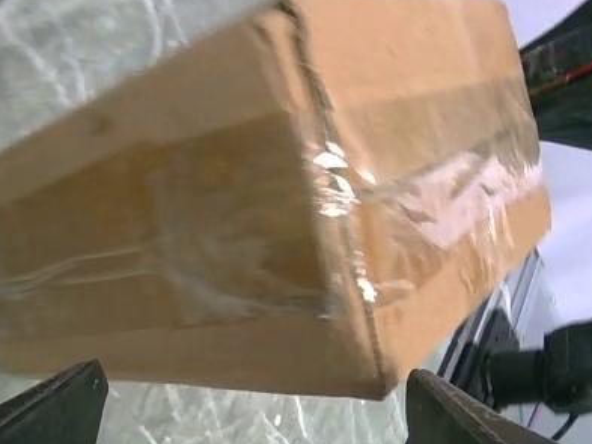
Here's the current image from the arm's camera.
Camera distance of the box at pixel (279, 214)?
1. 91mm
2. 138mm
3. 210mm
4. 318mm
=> 2.
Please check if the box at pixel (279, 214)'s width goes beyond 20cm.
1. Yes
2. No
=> 2.
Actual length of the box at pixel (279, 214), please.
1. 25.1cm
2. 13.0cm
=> 1.
